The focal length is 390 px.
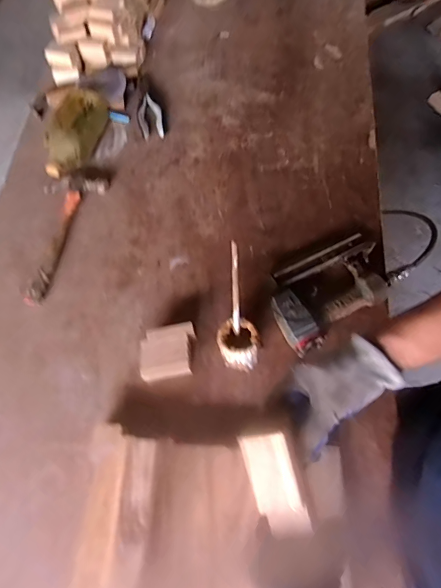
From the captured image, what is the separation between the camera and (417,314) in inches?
15.74

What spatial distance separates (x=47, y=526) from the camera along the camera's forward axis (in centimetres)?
59.0

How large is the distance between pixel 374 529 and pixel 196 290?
1.574ft

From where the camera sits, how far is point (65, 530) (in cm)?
58.0

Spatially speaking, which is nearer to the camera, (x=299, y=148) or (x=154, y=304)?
(x=154, y=304)

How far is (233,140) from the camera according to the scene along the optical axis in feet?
2.89

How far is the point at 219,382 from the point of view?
2.240 feet

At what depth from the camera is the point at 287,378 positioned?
0.43m

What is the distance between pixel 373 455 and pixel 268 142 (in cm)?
65.8

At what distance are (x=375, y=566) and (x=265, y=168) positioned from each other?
0.73 metres

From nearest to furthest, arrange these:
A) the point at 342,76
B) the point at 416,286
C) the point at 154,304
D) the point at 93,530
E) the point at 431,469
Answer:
the point at 431,469, the point at 93,530, the point at 154,304, the point at 342,76, the point at 416,286

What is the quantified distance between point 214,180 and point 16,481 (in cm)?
66.8

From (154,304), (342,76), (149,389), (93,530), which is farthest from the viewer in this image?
(342,76)

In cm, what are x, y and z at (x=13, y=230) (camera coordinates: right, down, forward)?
(-44.0, -13.6, 83.1)

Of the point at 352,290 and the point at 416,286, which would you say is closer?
the point at 352,290

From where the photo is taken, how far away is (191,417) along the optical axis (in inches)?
25.91

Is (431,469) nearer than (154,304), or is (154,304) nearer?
(431,469)

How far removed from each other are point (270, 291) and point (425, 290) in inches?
39.32

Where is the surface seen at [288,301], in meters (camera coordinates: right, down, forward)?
(0.117, 0.012, 0.672)

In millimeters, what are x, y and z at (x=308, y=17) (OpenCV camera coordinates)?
(220, -693, 981)

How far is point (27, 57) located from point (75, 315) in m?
2.07

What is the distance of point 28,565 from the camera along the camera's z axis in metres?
0.57

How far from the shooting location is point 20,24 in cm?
227.0
